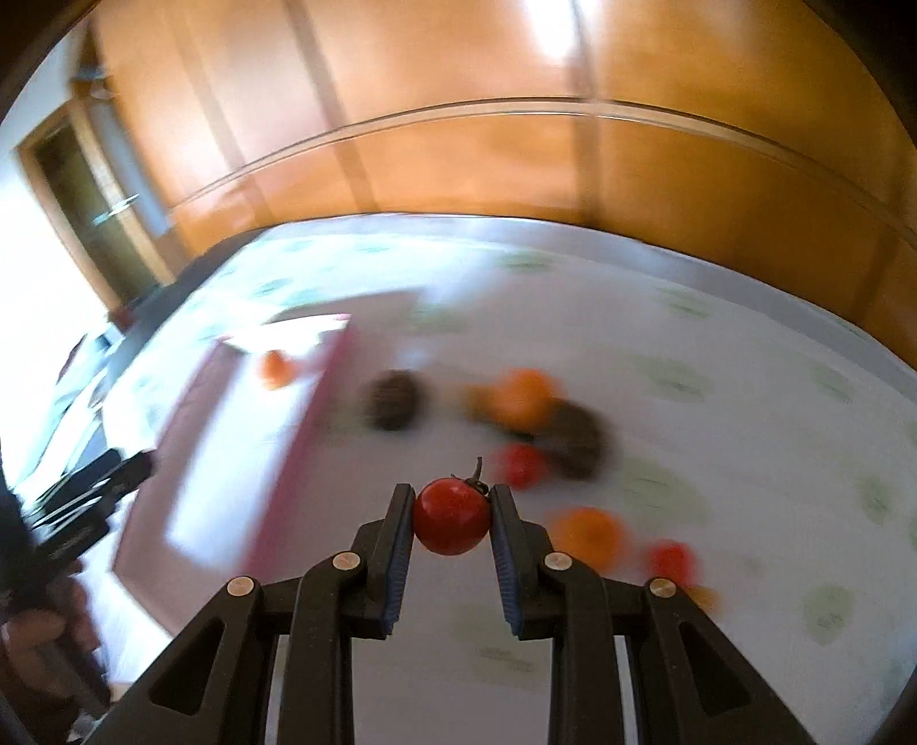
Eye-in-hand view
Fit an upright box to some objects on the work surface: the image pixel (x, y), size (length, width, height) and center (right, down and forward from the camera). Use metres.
dark brown round fruit: [395, 400]; [0.038, 0.037, 0.025]; [-0.042, 0.023, 0.241] m

